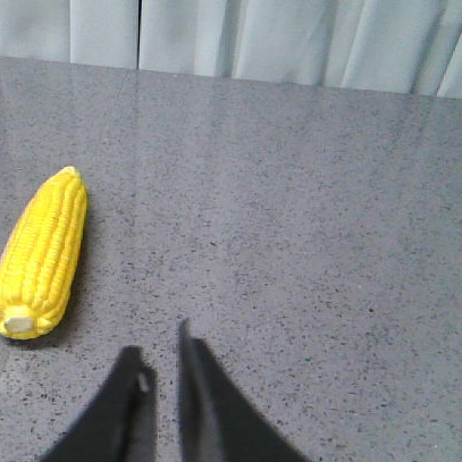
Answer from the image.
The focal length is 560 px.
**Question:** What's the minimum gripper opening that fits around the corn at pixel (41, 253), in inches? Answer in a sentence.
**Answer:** To fit around the corn at pixel (41, 253), the fingers should spread 1.9 in.

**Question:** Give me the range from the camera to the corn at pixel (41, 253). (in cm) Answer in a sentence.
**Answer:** The corn at pixel (41, 253) sits 35.4 cm from the camera.

